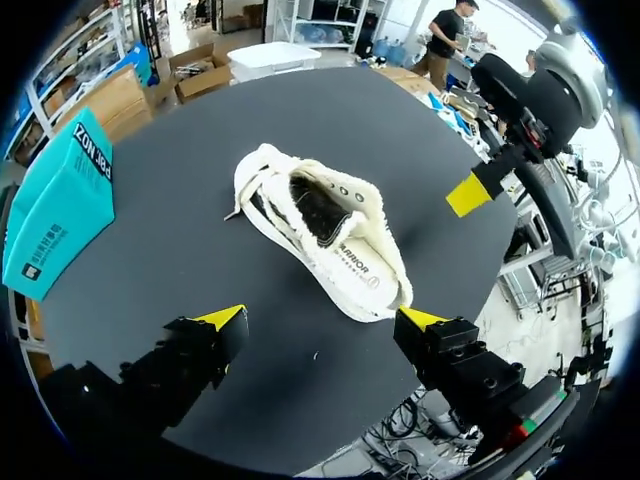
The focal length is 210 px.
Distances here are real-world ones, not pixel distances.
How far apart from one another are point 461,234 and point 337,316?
0.261 metres

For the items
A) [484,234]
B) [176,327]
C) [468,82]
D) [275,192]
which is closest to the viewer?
[176,327]

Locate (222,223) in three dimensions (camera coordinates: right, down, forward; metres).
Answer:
(-0.128, -0.015, 0.251)

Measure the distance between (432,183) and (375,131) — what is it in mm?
153

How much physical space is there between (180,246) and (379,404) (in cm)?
32.1

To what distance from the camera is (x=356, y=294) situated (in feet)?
0.680

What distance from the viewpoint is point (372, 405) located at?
19.1 centimetres

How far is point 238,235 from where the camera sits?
24.8cm

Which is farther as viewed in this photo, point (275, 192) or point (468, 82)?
point (468, 82)

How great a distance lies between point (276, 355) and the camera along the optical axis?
202mm

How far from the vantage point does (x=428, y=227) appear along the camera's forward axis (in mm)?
307

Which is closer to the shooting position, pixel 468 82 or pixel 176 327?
pixel 176 327

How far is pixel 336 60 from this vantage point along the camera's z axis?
2165mm

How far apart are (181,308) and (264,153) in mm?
206

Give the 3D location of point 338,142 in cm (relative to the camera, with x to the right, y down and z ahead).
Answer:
(2.8, -16.3, 34.6)

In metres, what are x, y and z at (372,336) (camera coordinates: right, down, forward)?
(0.060, 0.121, 0.228)

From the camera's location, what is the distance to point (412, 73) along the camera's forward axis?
1264mm

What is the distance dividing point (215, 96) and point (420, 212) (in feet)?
1.633

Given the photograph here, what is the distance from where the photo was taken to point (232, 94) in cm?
37.3

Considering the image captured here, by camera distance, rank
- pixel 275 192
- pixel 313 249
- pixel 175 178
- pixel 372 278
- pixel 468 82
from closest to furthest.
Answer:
pixel 313 249 → pixel 275 192 → pixel 372 278 → pixel 175 178 → pixel 468 82

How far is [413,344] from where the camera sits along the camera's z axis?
0.087 m

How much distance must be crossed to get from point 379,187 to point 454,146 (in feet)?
1.046

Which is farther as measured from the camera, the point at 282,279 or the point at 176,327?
the point at 282,279
